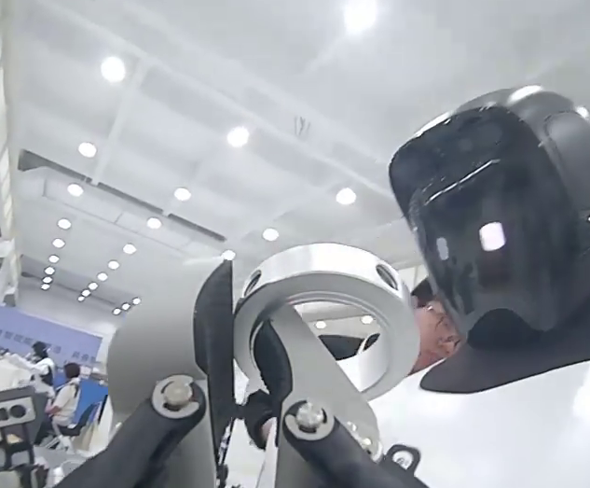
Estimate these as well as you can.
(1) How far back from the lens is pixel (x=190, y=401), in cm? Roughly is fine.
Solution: 8 centimetres
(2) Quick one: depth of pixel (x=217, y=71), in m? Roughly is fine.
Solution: 6.23 metres
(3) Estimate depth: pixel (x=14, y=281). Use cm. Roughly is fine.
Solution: 797 centimetres
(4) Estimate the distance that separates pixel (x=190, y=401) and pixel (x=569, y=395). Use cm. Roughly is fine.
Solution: 34 centimetres
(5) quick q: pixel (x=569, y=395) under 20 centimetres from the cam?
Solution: nope
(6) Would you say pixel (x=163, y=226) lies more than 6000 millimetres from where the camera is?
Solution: yep
